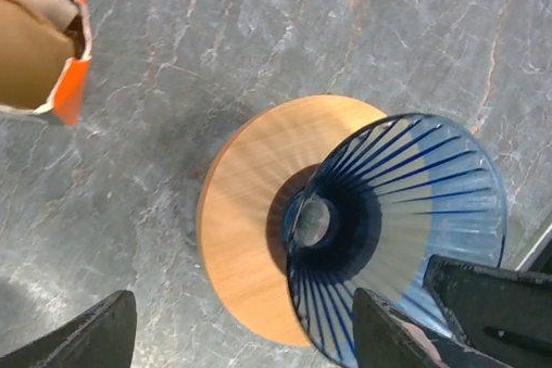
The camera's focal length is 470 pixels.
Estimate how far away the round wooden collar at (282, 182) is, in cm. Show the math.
True size ≈ 10.5 cm
Edges: (238, 318), (311, 97)
Size in the image = √((311 - 238)² + (318 - 97)²) = 233 px
Depth = focal length · true size / size in the image = 470 · 10.5 / 233 = 21.2 cm
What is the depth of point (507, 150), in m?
0.385
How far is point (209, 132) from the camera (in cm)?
30.2
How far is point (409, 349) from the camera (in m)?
0.093
